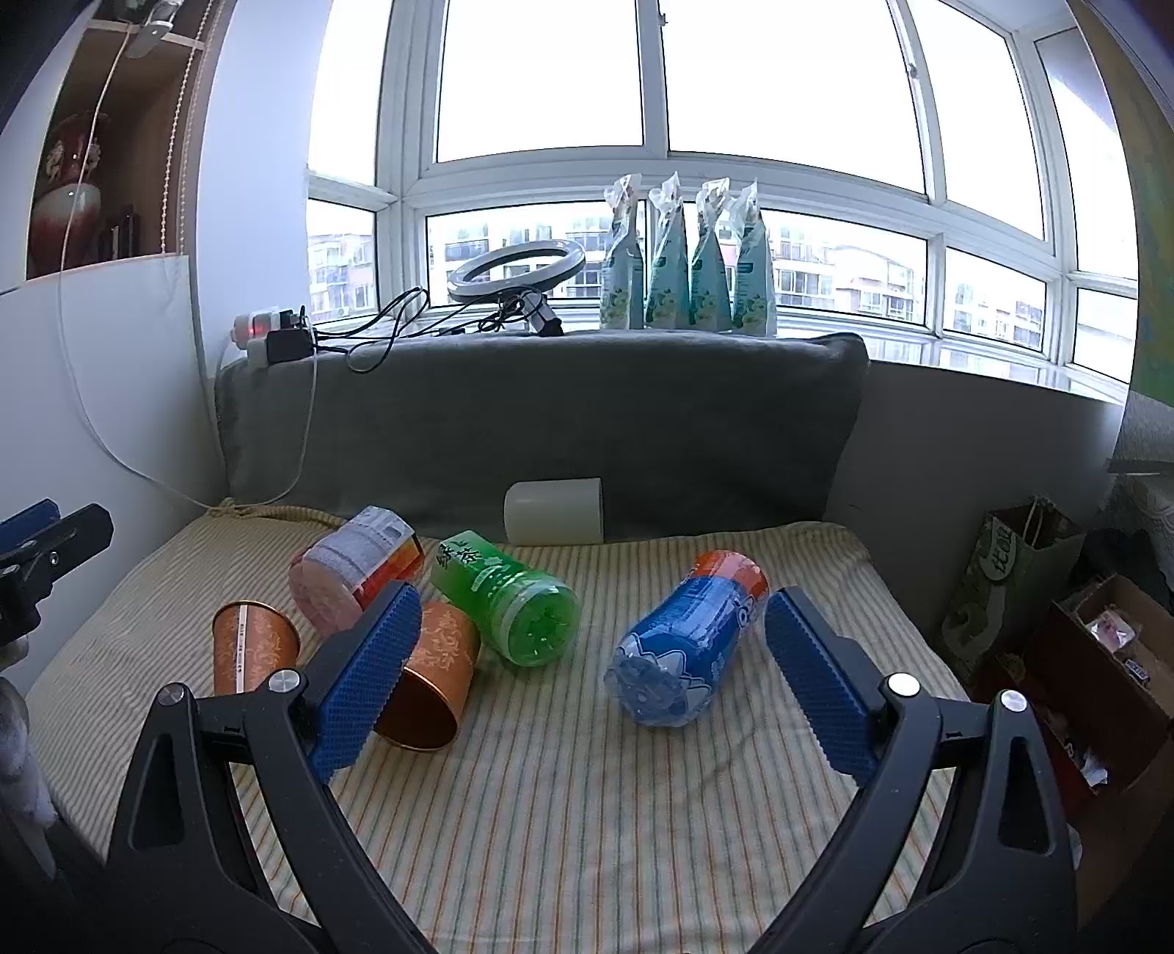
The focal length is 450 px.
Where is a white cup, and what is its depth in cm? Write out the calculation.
Pixel: (555, 511)
Endpoints: (504, 516), (601, 510)
Span in pixels = sqrt((601 - 504)^2 + (516 - 510)^2) = 97 px
Physical span ≈ 9.7 cm
Distance = focal length * physical span / span in pixels = 450 * 9.7 / 97 = 45.0 cm
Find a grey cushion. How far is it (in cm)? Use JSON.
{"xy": [543, 418], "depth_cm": 46.2}
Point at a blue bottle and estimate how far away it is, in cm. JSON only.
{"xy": [682, 646], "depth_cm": 22.7}
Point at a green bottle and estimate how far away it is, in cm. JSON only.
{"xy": [513, 601], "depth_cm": 27.2}
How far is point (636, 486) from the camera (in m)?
0.478
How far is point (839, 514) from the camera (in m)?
0.479
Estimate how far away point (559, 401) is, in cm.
45.5
